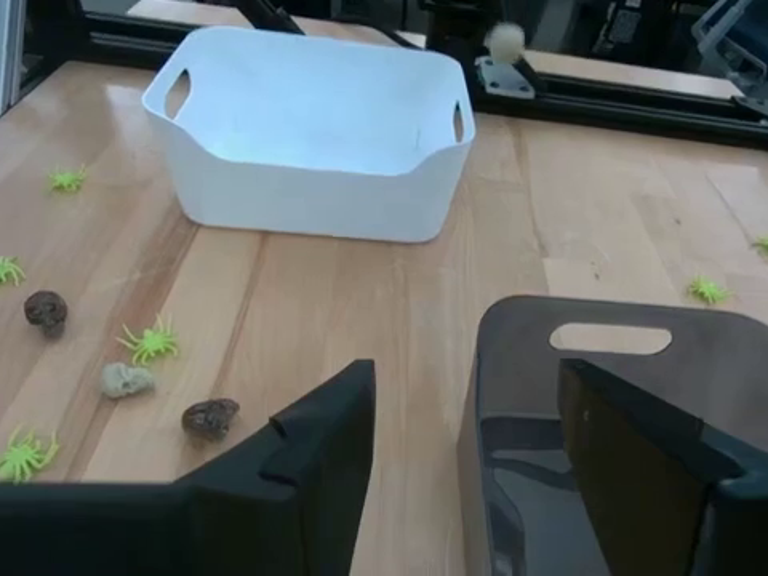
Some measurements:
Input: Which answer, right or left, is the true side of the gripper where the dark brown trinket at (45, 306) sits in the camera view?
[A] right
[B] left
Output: [B] left
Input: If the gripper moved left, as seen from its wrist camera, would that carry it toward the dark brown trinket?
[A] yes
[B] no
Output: [A] yes
